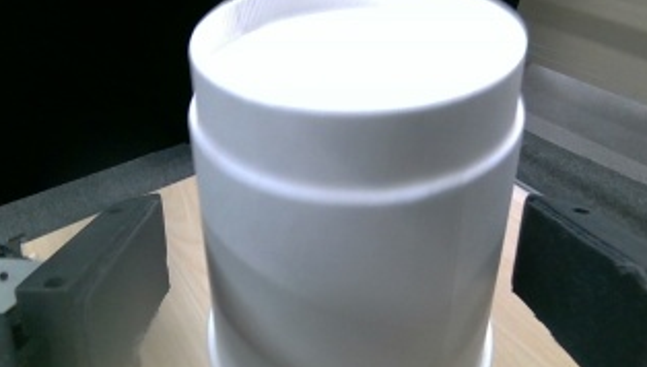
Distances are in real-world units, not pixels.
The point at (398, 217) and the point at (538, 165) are 173.2 centimeters apart.
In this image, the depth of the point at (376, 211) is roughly 8.1 centimeters.
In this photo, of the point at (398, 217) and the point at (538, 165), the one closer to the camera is the point at (398, 217).
